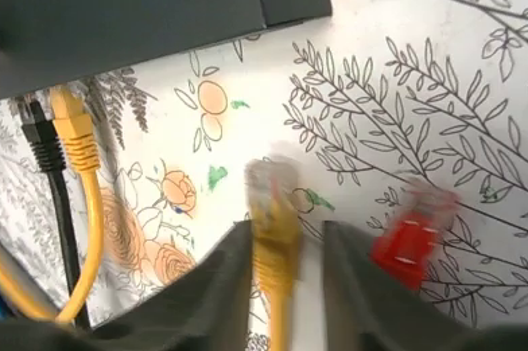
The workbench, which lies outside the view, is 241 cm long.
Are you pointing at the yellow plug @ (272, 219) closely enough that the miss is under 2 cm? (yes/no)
Yes
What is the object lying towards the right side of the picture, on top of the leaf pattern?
A red cable plug.
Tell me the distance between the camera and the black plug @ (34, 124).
About 21.1 cm from the camera.
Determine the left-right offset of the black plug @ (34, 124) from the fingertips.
Best guess: 10.2 cm to the left.
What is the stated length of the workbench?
241 cm.
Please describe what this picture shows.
Dark gripper fingers are near a yellow cable plug above a white surface with a floral and leaf pattern, with a red plug to the right and a black box with yellow and black cables at the left.
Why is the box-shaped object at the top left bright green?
The box-shaped object at the top left is black, not bright green.
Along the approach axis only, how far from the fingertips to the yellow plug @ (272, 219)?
Around 1.0 cm forward.
